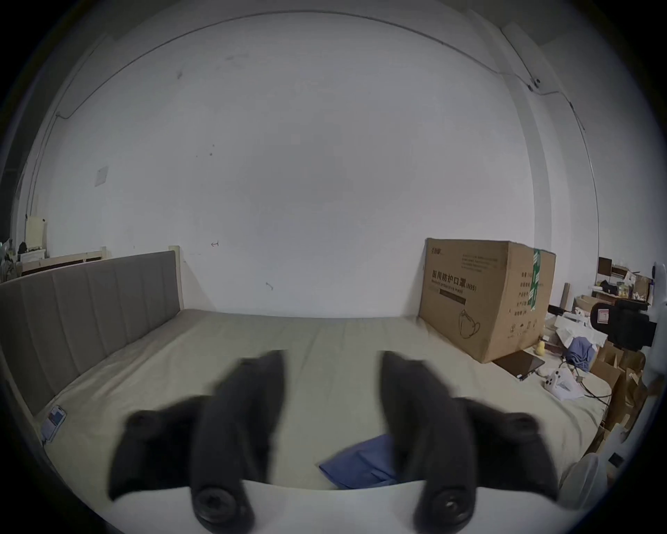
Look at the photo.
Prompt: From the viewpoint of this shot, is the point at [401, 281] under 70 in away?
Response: yes

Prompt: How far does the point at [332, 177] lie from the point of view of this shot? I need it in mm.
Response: 1020 mm

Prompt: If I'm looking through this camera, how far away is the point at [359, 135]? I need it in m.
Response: 0.994 m

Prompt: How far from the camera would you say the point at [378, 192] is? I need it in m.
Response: 1.060 m

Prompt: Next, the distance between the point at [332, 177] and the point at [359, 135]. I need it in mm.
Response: 329 mm

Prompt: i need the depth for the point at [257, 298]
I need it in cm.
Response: 106.3 cm

